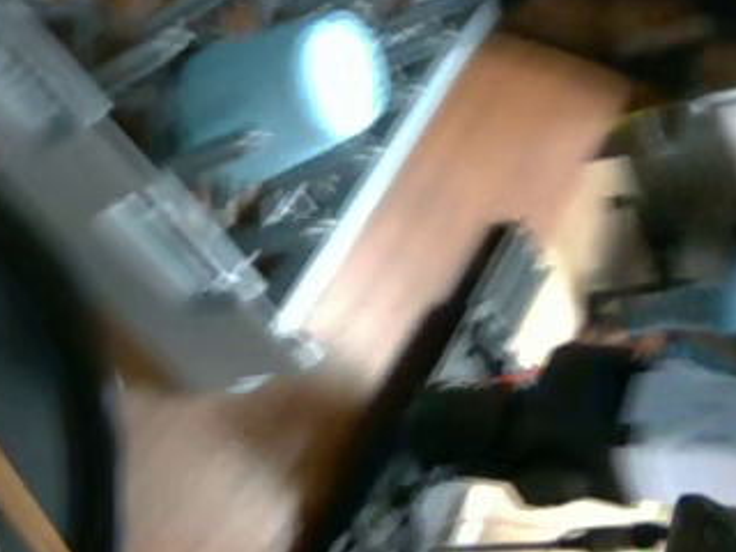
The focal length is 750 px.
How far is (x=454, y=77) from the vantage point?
1.849ft

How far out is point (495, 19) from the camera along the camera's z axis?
0.65 m

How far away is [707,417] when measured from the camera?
38.0cm

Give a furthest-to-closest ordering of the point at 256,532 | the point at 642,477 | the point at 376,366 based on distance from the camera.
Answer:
the point at 376,366 > the point at 256,532 > the point at 642,477

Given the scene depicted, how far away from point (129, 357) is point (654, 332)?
7.694 ft

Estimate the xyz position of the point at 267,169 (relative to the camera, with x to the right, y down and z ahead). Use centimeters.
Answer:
(-5.2, -5.5, 38.6)

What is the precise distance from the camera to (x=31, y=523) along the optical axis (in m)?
0.33

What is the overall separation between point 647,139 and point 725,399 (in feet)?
7.96

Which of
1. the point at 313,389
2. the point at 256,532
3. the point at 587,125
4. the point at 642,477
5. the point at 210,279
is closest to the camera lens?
the point at 210,279

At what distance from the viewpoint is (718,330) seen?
2.35 metres

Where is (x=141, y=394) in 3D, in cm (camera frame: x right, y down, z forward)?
(-11.7, 6.1, 37.9)

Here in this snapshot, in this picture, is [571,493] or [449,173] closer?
[571,493]

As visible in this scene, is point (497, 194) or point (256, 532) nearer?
point (256, 532)

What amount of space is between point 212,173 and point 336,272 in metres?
0.12

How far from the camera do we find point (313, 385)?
0.47 metres

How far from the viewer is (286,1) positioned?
457 mm

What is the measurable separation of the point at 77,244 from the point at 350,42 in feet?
0.51

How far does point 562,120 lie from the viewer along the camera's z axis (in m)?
0.73

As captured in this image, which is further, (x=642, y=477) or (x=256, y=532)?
(x=256, y=532)

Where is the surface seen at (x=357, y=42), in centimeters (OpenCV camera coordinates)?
(-0.5, -11.2, 35.7)

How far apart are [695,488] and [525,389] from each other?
0.346ft

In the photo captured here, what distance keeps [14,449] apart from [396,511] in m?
0.23

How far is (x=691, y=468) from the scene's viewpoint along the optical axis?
1.233 feet
